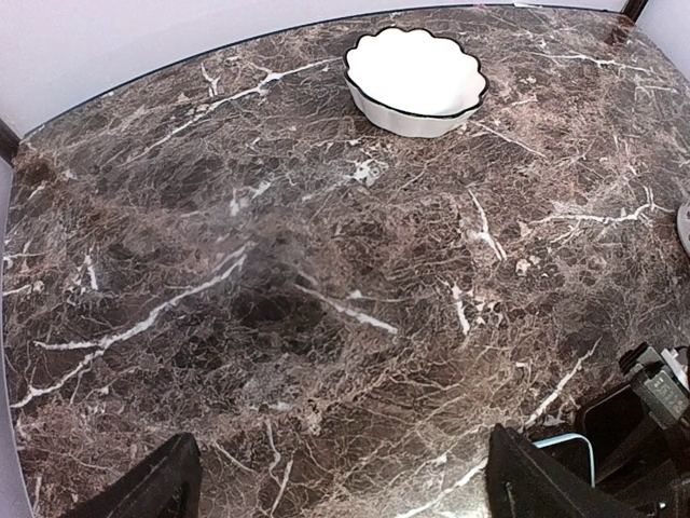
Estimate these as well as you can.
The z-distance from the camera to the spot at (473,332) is 27 centimeters.
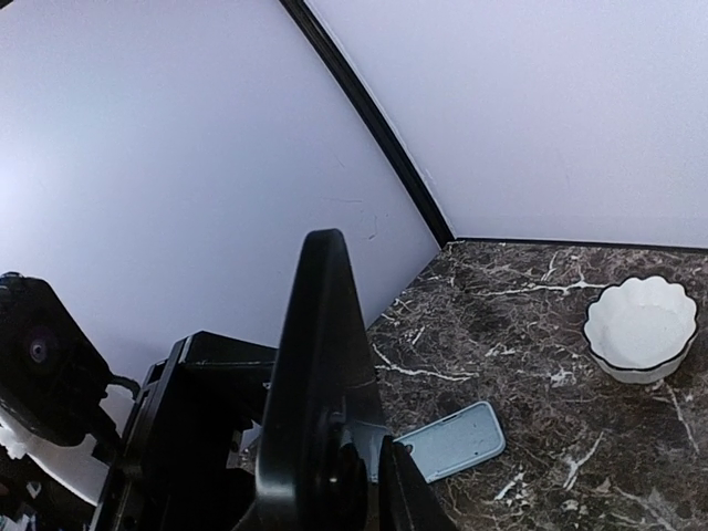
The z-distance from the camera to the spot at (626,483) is 24 centimeters.
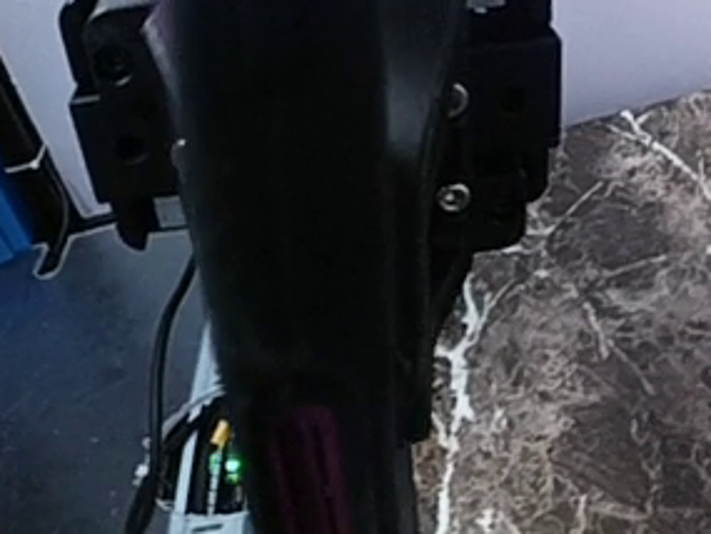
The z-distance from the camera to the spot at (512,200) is 19 centimeters.
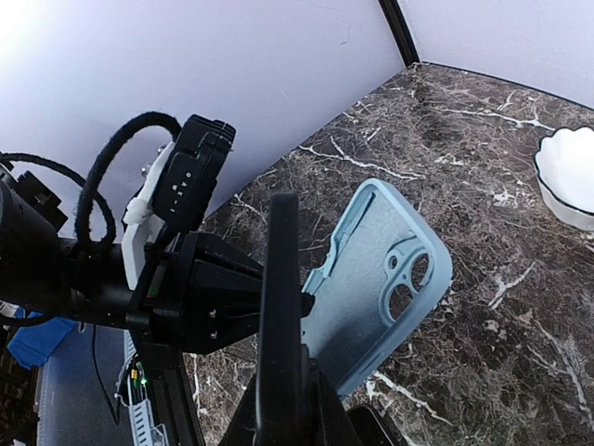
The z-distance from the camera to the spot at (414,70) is 61 centimeters.
